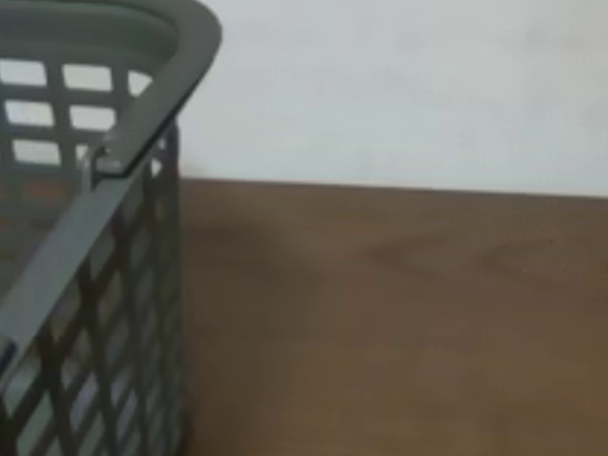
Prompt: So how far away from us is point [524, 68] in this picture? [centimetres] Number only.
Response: 75.8

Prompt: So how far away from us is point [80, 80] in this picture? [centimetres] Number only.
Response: 50.9

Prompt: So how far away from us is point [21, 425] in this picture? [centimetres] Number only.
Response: 31.7

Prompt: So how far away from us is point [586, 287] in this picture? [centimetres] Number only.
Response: 70.8

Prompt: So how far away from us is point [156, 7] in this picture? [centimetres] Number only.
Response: 44.8

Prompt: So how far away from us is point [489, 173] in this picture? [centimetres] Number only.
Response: 82.0

